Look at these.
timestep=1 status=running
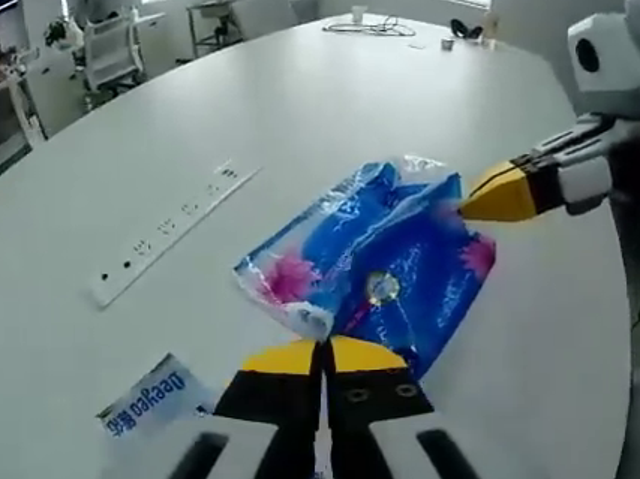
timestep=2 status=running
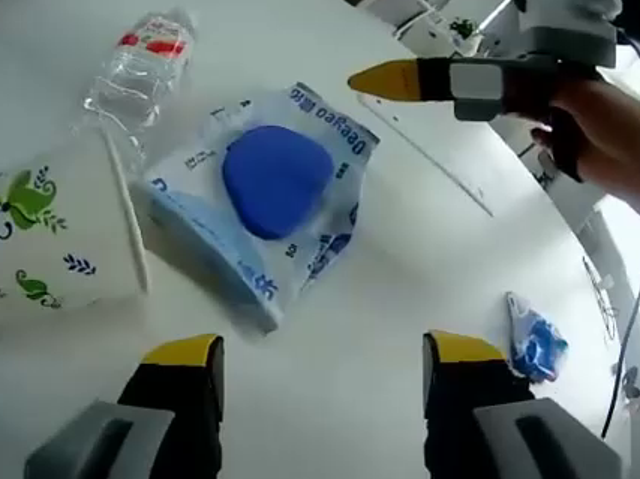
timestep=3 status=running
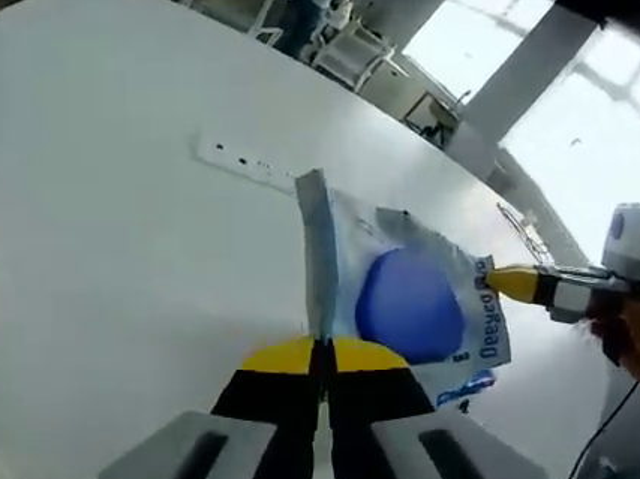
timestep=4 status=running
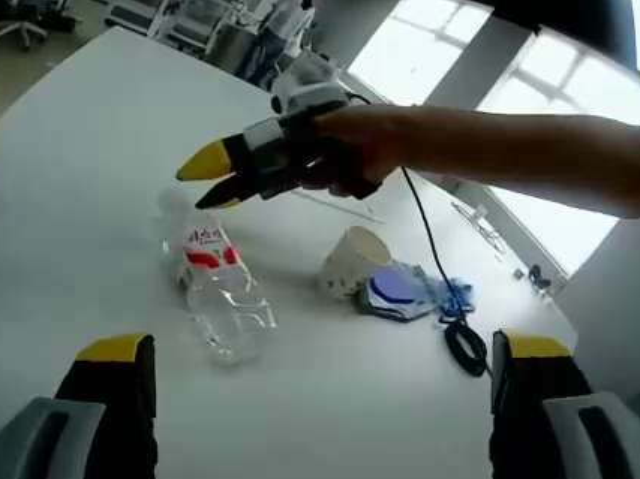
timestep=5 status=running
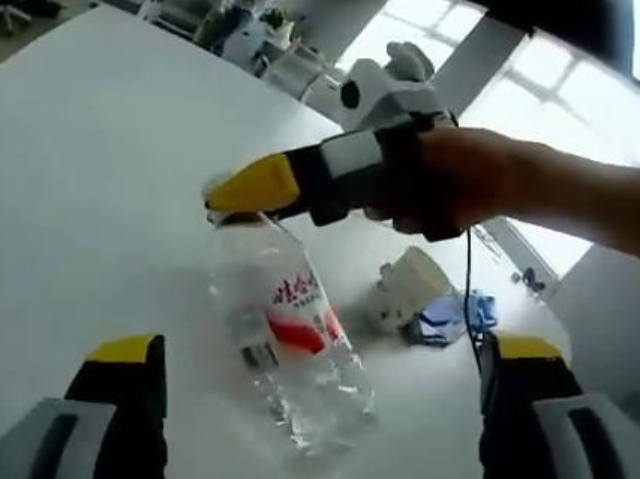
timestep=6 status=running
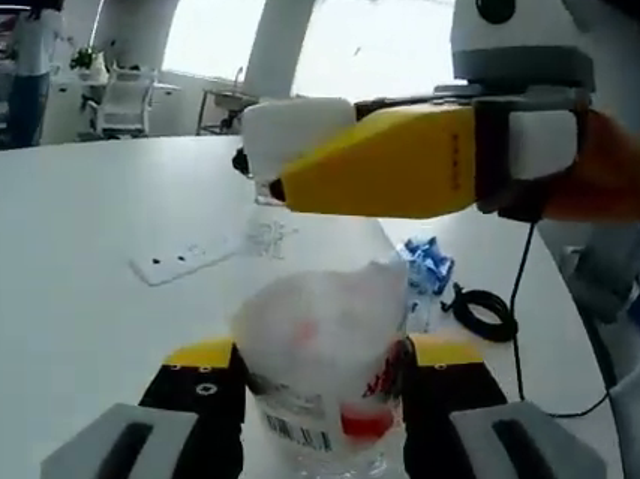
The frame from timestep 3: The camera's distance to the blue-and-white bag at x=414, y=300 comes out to 0.181 m.
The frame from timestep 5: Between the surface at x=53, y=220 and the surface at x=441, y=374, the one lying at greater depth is the surface at x=441, y=374.
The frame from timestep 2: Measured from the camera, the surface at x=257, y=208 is 0.191 m away.
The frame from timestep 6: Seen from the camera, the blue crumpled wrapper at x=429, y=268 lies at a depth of 0.476 m.
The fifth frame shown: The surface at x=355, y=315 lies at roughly 0.317 m from the camera.
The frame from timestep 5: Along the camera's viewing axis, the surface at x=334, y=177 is 0.163 m out.
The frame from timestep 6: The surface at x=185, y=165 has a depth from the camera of 0.678 m.
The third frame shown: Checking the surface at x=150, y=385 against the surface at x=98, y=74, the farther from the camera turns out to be the surface at x=98, y=74.
